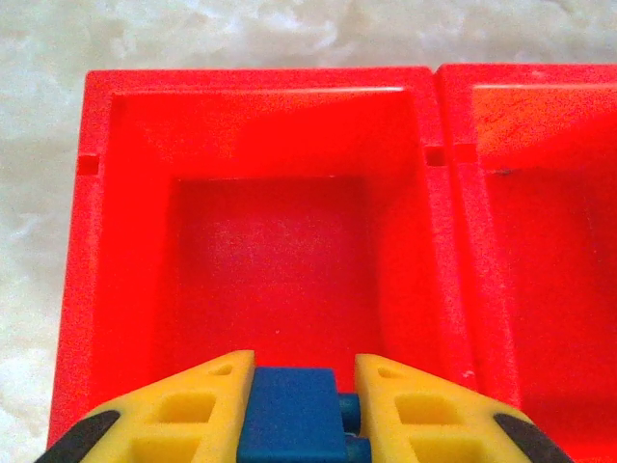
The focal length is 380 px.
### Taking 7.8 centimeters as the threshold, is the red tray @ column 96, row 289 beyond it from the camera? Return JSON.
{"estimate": true}

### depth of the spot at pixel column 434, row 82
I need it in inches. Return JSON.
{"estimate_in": 5.2}

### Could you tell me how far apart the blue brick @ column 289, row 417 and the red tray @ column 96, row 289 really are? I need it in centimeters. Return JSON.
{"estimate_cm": 7.3}

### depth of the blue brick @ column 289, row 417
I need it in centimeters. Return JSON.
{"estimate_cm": 7.4}

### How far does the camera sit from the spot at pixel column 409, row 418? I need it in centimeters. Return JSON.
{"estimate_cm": 7.2}

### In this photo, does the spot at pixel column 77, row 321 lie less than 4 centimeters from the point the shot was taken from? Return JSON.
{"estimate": false}

